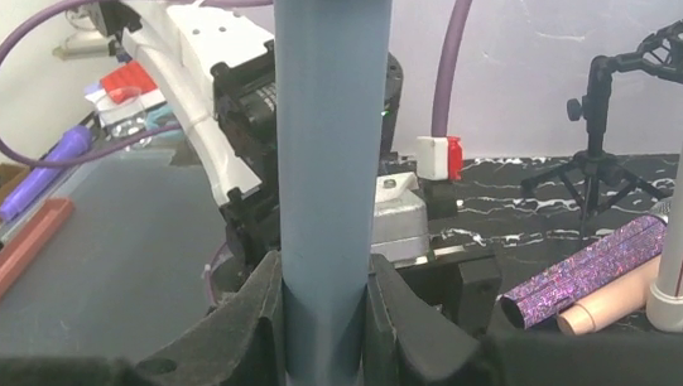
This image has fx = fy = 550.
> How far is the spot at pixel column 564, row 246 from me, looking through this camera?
Around 23.7 inches.
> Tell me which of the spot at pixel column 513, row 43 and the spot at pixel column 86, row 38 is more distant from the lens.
The spot at pixel column 86, row 38.
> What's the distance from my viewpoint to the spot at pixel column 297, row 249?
Around 4.3 inches.
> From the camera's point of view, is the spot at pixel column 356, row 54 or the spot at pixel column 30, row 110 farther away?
The spot at pixel column 30, row 110.
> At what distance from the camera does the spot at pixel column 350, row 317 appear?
Around 4.6 inches.
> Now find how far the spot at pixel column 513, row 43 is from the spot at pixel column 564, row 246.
Around 10.9 inches.
